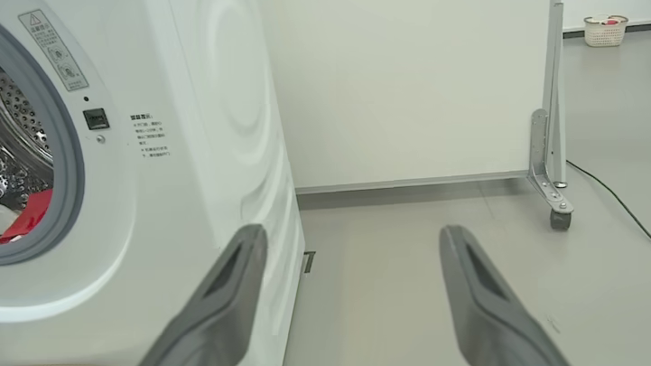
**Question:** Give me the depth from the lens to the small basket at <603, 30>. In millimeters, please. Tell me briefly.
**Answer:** That's 2806 millimeters.

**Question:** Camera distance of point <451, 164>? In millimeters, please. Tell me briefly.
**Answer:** Its depth is about 1086 millimeters.

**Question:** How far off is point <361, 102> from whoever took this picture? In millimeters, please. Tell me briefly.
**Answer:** The depth is 1047 millimeters.

